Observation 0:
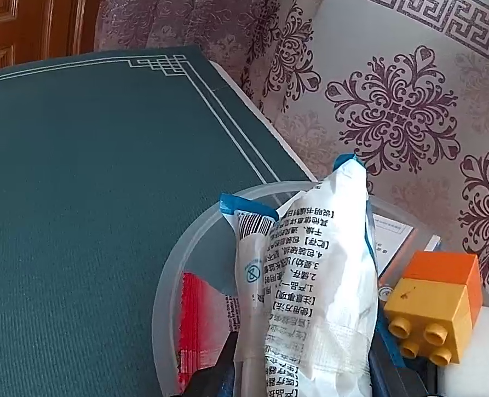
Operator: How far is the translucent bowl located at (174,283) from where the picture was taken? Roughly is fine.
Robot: Approx. 6 inches
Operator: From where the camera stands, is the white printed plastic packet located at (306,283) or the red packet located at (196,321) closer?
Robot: The white printed plastic packet
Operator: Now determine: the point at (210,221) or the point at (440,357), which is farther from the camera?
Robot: The point at (210,221)
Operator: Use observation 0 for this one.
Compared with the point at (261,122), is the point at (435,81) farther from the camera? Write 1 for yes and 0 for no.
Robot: 0
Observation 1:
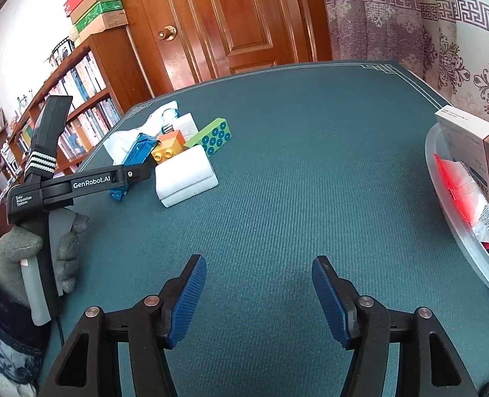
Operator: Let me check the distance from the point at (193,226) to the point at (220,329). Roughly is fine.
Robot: Approx. 4 inches
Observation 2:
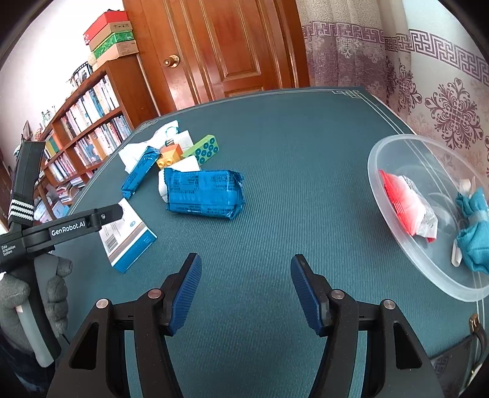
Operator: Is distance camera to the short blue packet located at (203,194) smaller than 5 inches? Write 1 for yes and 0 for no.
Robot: 0
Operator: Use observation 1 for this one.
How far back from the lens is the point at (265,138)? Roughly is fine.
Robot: Approx. 10 inches
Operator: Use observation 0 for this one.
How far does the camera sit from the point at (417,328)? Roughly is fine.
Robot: Approx. 4 inches
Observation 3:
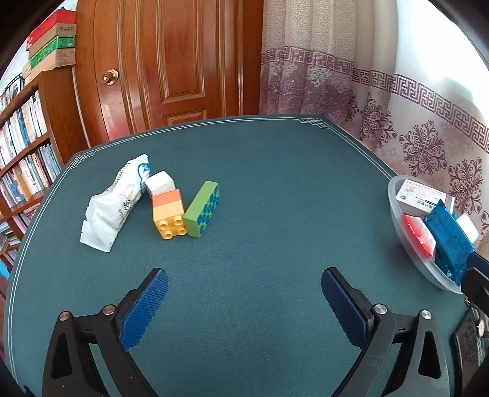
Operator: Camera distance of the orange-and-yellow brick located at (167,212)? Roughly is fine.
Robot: Approx. 7 inches
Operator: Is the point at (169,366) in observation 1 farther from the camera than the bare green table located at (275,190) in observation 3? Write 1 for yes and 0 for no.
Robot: 0
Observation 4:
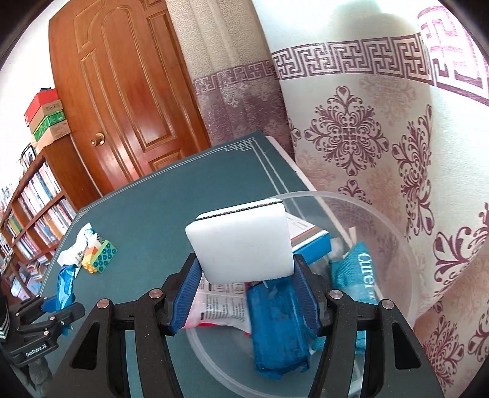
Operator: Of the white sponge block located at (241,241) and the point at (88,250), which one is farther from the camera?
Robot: The point at (88,250)
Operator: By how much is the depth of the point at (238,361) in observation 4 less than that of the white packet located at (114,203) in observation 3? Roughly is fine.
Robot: 2 inches
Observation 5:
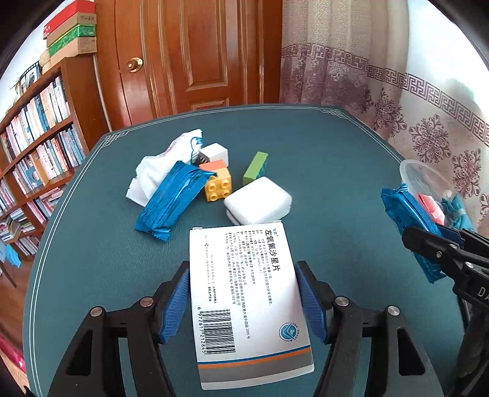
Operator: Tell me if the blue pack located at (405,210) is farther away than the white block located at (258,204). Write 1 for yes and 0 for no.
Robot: 0
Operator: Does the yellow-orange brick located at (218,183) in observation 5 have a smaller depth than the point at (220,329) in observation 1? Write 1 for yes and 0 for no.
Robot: 0
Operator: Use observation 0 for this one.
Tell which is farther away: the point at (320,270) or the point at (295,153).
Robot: The point at (295,153)
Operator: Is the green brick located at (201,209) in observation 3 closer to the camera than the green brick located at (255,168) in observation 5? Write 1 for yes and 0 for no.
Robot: 1
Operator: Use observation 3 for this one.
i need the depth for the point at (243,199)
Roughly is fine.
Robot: Approx. 9 inches
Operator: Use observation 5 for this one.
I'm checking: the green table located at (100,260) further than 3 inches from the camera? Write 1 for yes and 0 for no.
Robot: 1
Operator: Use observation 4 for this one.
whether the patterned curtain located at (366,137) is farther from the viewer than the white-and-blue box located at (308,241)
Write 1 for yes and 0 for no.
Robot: 1
